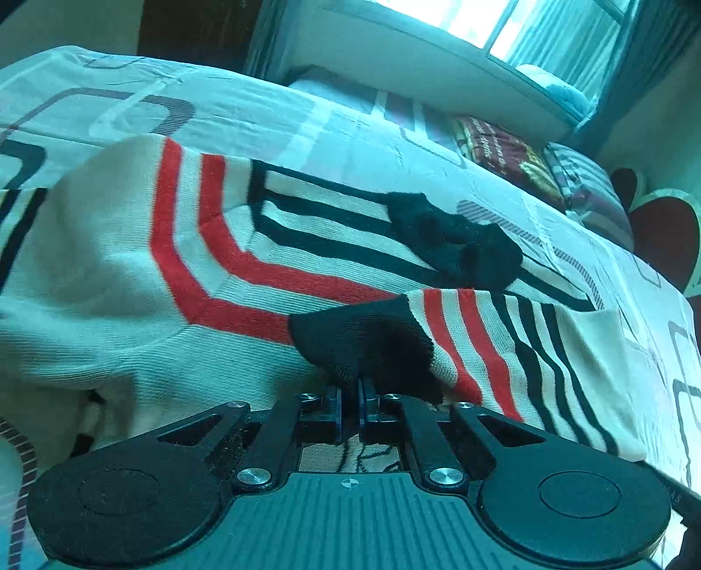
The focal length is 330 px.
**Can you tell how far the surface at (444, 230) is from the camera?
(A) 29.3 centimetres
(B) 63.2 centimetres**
A

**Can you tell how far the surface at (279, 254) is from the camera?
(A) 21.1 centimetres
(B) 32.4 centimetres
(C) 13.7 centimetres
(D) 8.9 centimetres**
A

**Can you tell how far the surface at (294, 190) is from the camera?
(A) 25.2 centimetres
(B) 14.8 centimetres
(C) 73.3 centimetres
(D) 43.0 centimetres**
A

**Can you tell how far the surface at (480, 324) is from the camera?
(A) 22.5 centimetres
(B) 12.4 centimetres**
A

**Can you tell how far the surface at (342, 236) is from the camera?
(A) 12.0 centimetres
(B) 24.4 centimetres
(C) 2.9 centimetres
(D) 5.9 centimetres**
B

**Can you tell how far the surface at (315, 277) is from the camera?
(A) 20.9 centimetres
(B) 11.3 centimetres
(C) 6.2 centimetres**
A

